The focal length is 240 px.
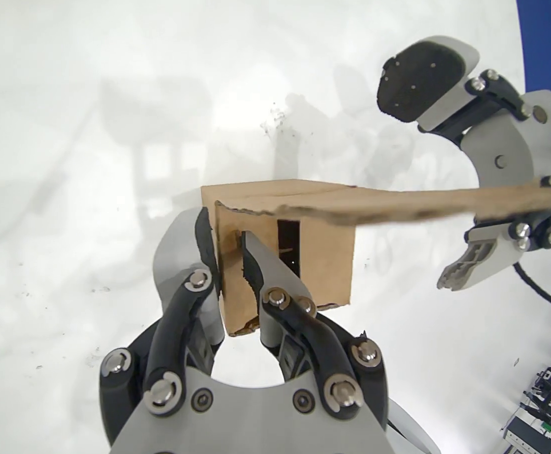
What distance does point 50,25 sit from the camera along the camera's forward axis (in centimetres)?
12.1

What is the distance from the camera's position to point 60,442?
17.6 cm

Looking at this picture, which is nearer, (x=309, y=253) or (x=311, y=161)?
(x=309, y=253)

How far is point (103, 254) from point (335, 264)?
168mm

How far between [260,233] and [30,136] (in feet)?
0.51

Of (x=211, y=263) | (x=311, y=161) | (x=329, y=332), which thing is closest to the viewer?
(x=329, y=332)

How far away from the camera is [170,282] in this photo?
0.302 feet

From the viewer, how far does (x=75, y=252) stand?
0.15 metres

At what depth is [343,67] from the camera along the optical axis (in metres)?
0.21

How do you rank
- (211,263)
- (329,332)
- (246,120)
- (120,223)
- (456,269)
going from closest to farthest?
(329,332), (211,263), (456,269), (120,223), (246,120)

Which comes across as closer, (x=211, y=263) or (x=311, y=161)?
(x=211, y=263)

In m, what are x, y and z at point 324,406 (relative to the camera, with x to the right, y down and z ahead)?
(0.012, 0.043, 0.056)

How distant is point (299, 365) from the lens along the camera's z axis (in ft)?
0.25

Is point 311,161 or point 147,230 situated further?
point 311,161

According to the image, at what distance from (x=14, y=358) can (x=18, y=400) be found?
43 mm

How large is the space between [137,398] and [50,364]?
184 millimetres

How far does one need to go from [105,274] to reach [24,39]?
158 mm

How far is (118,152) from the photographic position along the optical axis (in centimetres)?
15.4

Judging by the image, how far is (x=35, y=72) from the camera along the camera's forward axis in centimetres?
12.3

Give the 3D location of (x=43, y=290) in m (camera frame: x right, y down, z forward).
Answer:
(-0.167, 0.045, 0.149)

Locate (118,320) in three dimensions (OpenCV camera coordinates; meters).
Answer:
(-0.128, 0.076, 0.178)

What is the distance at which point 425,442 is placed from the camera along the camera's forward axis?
32.6cm

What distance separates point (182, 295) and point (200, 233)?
3.4 centimetres
